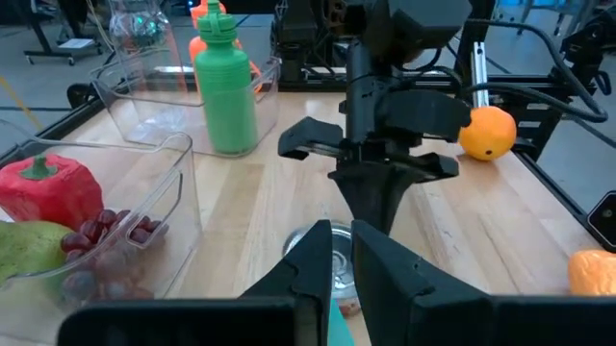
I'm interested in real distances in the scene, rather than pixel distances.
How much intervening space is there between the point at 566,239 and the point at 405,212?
0.556ft

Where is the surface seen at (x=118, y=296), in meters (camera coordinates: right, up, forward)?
(-0.145, -0.091, 0.234)

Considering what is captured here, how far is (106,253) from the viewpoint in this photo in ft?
0.667

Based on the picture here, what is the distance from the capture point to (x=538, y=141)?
732 millimetres

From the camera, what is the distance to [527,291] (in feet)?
0.925

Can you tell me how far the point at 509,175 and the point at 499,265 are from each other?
0.177 meters

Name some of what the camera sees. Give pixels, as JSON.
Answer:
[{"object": "can", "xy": [339, 232]}]

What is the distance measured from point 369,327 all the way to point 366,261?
0.018 meters

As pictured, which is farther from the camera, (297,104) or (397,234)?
(297,104)

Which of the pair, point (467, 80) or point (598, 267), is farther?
point (467, 80)

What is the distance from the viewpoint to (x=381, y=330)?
0.076 metres

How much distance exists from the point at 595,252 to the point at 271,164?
36.2 cm

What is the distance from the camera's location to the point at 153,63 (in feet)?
1.443

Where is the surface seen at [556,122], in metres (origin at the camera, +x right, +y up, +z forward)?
(0.563, 0.123, 0.705)

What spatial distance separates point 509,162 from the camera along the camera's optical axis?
0.456m

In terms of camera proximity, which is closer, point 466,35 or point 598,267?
point 598,267

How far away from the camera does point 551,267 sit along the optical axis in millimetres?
304

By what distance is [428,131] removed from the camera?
22.6cm
